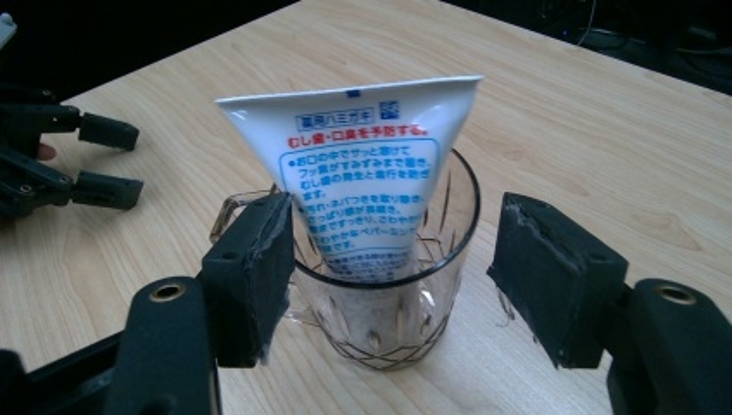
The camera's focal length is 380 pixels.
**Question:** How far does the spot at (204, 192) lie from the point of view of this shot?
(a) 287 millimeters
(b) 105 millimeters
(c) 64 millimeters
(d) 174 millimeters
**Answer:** a

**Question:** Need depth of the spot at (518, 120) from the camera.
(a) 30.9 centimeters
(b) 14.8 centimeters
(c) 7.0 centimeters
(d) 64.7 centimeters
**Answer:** a

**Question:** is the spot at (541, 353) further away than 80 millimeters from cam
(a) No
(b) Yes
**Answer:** b

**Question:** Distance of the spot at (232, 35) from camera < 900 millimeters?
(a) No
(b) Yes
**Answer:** b

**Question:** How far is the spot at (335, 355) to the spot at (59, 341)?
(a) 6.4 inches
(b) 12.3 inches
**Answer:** a

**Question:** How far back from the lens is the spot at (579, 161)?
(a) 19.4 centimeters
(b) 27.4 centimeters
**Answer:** b

